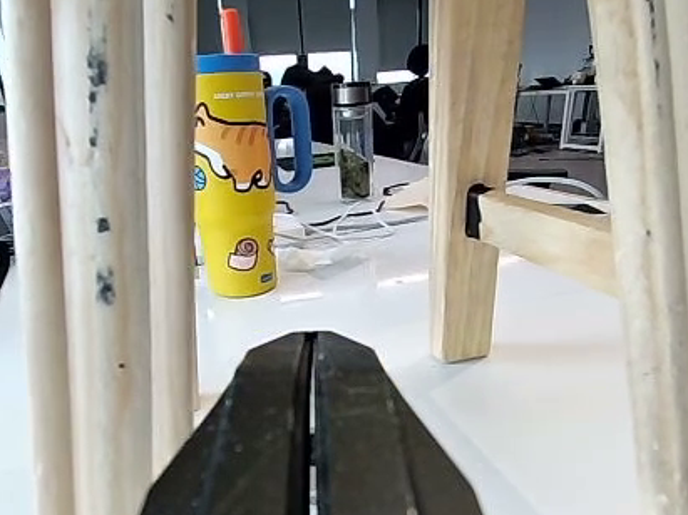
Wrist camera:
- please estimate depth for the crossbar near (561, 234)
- 8.0in
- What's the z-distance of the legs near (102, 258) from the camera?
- 4.1in
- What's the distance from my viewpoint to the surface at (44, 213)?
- 4.1in
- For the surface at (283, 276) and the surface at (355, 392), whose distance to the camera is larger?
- The surface at (283, 276)
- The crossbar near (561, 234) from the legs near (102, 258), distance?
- 6.5in
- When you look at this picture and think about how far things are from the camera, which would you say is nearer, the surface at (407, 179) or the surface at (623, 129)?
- The surface at (623, 129)
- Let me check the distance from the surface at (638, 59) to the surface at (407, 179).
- 35.3in
